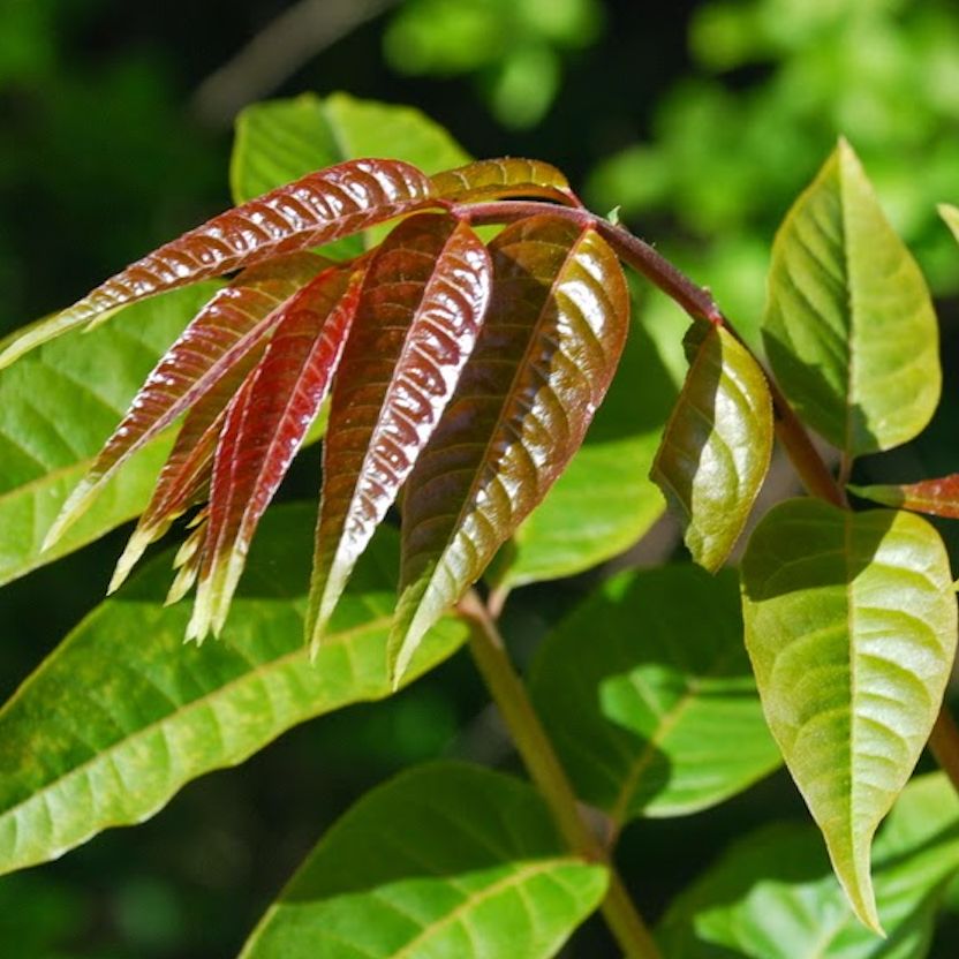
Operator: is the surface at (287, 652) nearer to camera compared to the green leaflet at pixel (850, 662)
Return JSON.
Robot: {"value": false}
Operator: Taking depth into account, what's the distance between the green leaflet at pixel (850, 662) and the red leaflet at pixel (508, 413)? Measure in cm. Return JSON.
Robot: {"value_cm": 5.8}
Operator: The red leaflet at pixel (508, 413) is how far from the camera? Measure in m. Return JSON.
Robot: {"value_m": 0.312}
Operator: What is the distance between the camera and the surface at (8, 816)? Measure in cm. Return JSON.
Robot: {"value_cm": 35.5}
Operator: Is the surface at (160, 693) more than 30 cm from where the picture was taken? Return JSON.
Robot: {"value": true}
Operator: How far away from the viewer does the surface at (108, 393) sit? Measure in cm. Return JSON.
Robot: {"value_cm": 38.6}
